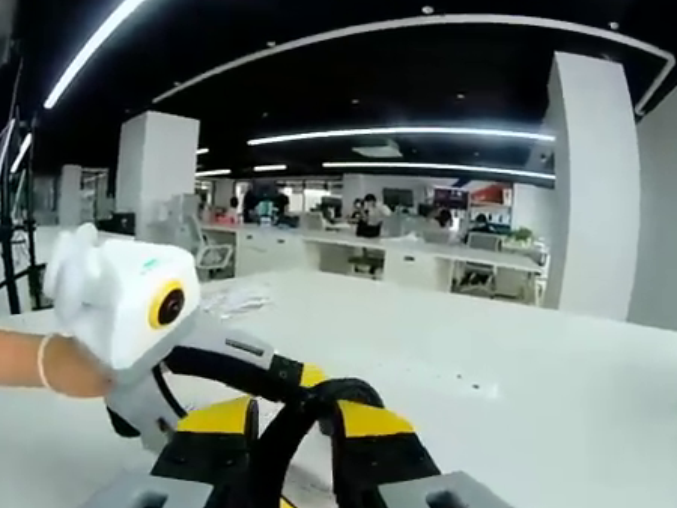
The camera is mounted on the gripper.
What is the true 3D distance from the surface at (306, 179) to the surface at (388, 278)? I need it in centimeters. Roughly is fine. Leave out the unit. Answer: 315
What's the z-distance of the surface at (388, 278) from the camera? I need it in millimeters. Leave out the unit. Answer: 2379
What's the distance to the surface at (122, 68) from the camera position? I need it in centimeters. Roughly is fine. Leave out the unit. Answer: 277
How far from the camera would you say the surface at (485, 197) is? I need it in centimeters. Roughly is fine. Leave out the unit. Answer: 497
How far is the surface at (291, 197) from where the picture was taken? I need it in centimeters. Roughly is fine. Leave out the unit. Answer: 499
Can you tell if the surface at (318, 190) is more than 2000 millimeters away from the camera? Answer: yes
